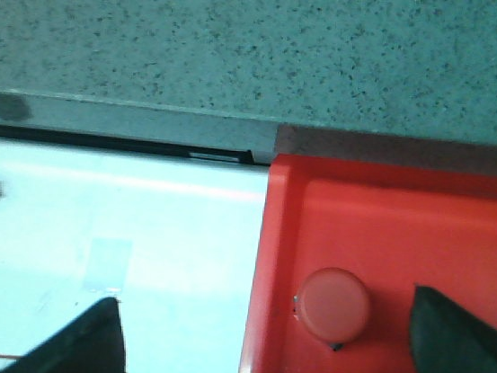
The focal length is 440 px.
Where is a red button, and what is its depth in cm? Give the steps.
Location: (332, 307)
Opposite edges: (302, 286), (365, 323)
Apparent size = sqrt((365 - 302)^2 + (323 - 286)^2) = 73 px
True size ≈ 3.7 cm
Depth = focal length * true size / apparent size = 440 * 3.7 / 73 = 22.3 cm
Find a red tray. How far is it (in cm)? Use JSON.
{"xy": [467, 235], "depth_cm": 30.6}
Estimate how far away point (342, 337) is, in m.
0.23
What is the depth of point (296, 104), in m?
0.24
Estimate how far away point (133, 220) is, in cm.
33.3
